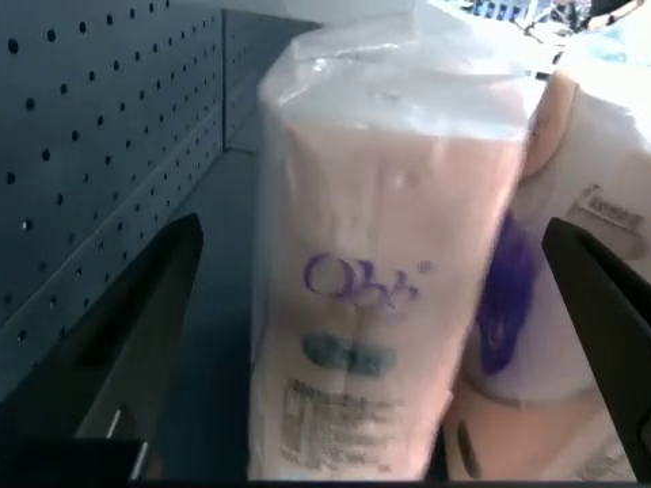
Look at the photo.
(1) If I'm looking through this camera, how far away is the surface at 368,381? Roughly is fine.
Solution: Roughly 125 mm.
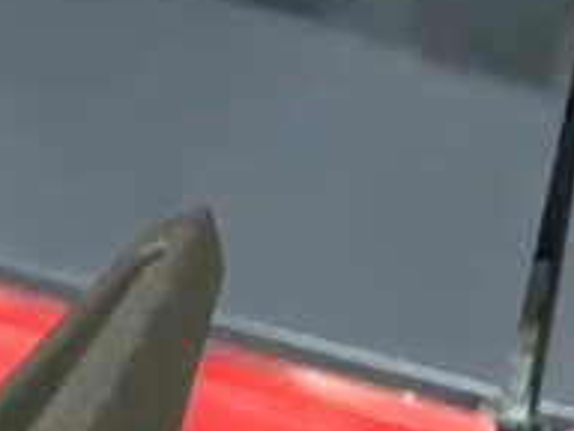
(2) If I'm looking through this camera, how far away is the surface at 485,52? Roughly is fine.
Solution: Roughly 353 mm.
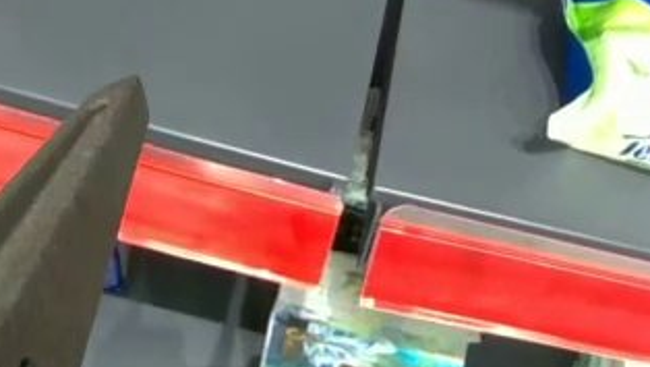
(3) If I'm looking through this camera, how far away is the surface at 189,7? Roughly is fine.
Solution: Roughly 294 mm.
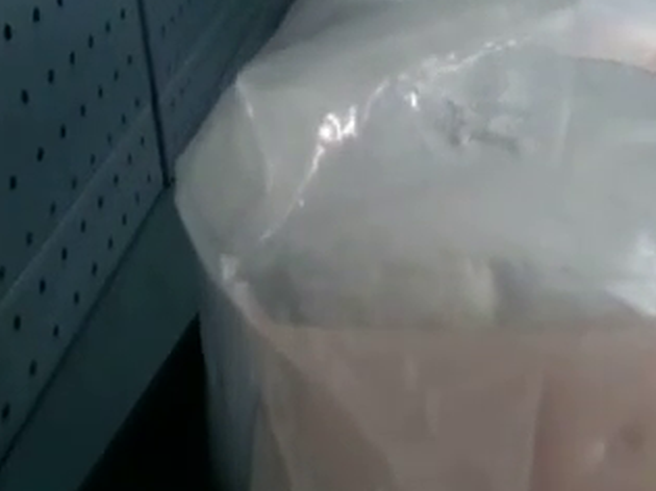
(4) If I'm looking through this camera, how far away is the surface at 130,125? Roughly is fine.
Solution: Roughly 412 mm.
